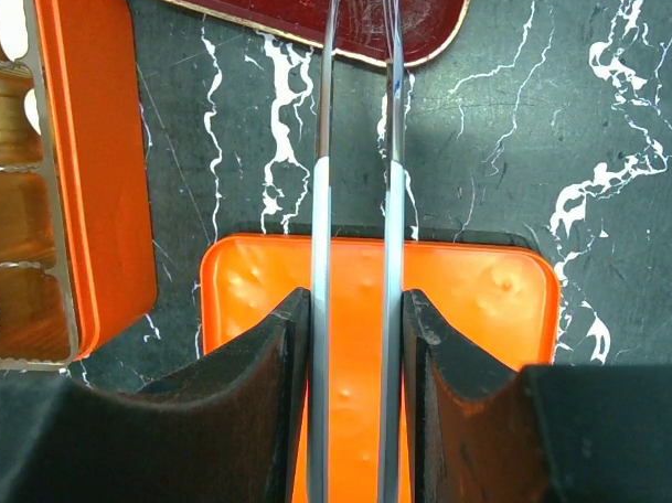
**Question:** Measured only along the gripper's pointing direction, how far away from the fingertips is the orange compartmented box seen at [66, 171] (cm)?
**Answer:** 7 centimetres.

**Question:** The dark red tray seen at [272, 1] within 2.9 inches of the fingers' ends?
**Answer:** No.

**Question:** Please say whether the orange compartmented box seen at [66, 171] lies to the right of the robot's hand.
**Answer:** No.

